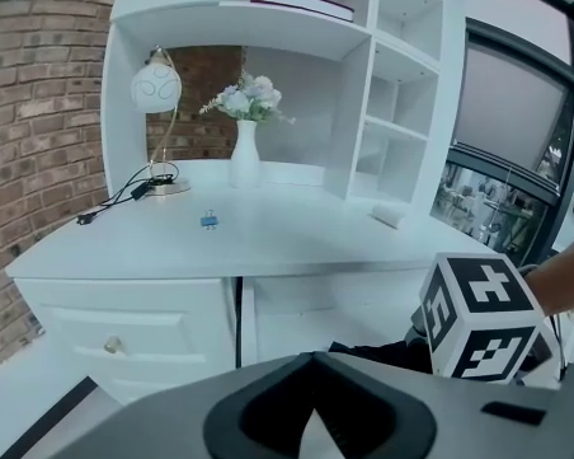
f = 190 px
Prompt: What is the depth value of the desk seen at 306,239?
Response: 11.3 inches

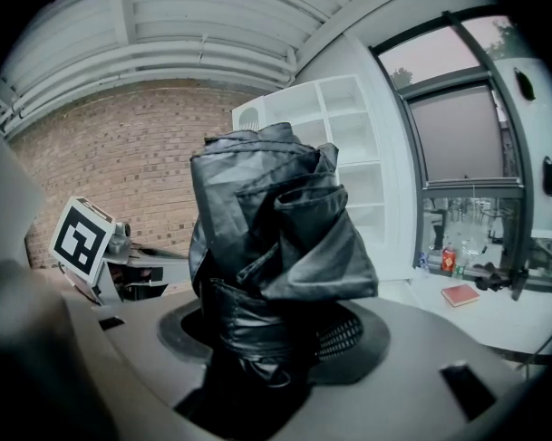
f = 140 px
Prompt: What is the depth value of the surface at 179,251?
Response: 40.7 inches

